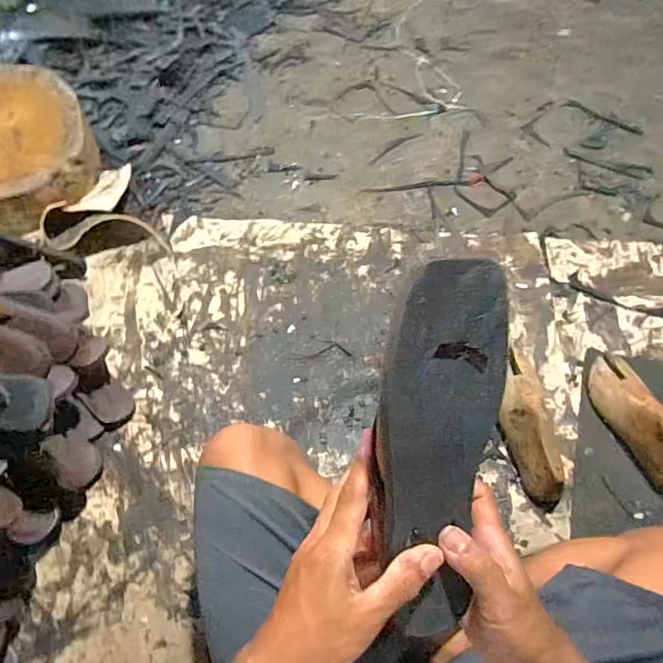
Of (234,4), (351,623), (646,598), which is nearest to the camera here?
(351,623)

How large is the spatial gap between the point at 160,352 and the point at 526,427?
0.605 meters

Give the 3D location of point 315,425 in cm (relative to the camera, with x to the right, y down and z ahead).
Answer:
(-2.6, 15.3, 78.7)

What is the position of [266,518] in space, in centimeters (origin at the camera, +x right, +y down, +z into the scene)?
(-6.5, 19.0, 48.8)

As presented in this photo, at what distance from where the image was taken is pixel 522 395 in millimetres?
743

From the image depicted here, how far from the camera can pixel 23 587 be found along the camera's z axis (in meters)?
0.658

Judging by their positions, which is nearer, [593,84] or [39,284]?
[39,284]

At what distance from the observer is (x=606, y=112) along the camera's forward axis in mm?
1085

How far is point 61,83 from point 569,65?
1.033 m

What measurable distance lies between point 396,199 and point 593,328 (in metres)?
0.441

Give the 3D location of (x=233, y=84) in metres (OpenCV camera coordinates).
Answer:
(-0.218, -0.538, 1.235)

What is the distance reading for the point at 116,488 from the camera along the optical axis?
0.746 metres

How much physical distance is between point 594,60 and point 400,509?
1.167m

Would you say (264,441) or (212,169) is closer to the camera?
(264,441)

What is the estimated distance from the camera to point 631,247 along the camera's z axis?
0.937 meters

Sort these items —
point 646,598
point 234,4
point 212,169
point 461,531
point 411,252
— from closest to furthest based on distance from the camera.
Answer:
point 461,531
point 646,598
point 411,252
point 212,169
point 234,4

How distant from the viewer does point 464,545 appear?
327mm

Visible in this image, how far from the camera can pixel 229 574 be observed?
0.476 meters

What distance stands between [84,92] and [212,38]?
333 mm

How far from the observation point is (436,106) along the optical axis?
116.2cm

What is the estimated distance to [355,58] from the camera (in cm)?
125.3

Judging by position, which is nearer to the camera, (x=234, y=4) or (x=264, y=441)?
(x=264, y=441)

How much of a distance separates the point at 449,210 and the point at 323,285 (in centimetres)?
29.7
